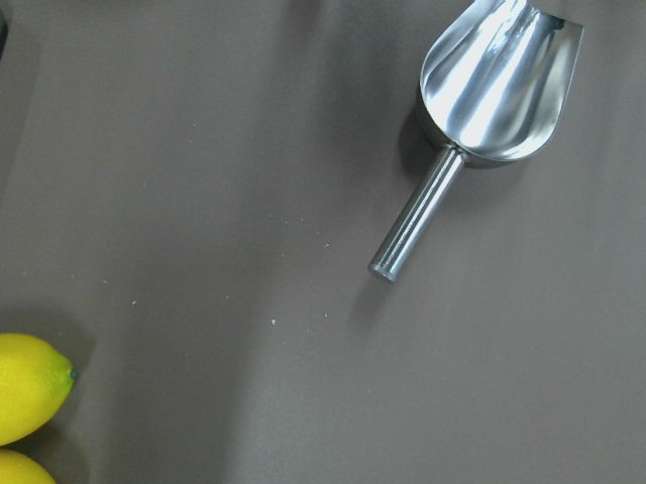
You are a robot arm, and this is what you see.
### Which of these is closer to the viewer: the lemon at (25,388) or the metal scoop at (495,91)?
Closer: the lemon

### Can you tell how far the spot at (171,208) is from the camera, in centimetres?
About 32.9 centimetres.

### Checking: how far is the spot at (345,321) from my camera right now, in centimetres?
I'd estimate 33.2 centimetres.

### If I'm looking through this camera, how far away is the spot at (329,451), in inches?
That's 12.9 inches.

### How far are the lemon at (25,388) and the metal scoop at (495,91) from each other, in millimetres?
Straight line: 350 millimetres.

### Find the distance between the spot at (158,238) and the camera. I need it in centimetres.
Maybe 32.8 centimetres.

